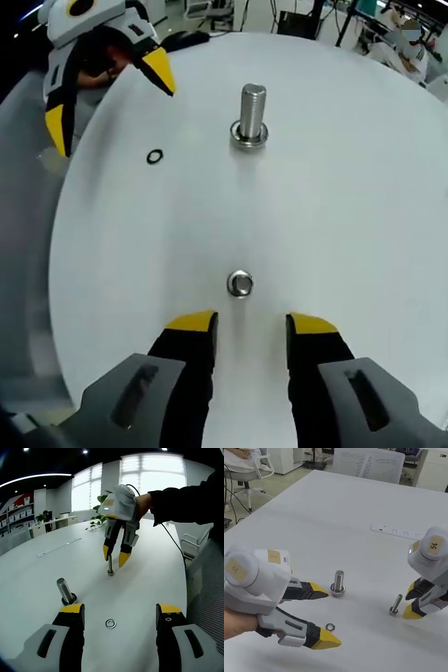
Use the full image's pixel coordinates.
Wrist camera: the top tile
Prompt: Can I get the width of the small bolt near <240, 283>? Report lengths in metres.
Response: About 0.020 m, judging by the image.

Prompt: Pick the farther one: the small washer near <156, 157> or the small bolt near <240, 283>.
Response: The more distant is the small washer.

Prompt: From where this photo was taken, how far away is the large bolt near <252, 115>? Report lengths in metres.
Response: 0.143 m from the camera.

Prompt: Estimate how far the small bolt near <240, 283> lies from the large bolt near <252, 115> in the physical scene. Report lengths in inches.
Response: roughly 5.3 in

